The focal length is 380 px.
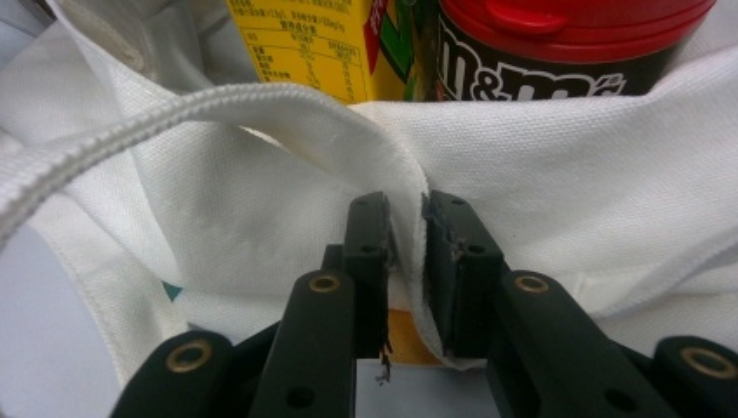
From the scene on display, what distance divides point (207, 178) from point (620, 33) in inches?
3.71

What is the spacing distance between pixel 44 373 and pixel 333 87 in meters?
0.13

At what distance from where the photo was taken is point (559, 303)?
63 millimetres

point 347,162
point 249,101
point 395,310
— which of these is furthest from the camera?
point 395,310

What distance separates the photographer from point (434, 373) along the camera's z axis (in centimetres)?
11.0

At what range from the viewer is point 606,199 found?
0.10m

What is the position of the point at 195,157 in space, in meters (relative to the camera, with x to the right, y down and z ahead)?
(-0.035, -0.010, 0.077)

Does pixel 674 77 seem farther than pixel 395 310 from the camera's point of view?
No

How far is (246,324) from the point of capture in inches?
3.90

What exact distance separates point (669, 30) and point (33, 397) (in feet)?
0.64

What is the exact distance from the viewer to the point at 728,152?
0.257 ft

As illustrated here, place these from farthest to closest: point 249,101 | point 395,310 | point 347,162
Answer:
point 395,310
point 347,162
point 249,101

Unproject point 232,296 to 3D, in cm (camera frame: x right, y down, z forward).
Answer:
(-3.6, 2.3, 9.9)

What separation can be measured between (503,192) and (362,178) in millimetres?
34

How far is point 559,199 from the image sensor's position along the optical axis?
10.0 centimetres

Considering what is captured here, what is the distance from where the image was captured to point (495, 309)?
0.233ft

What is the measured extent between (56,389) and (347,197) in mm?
110

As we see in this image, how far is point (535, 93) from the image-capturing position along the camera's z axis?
0.09 m

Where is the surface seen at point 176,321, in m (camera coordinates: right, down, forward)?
(-0.055, 0.033, 0.109)

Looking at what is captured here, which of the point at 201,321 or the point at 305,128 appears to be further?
the point at 201,321

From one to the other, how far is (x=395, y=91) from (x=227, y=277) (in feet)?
0.24

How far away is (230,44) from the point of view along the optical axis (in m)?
0.20
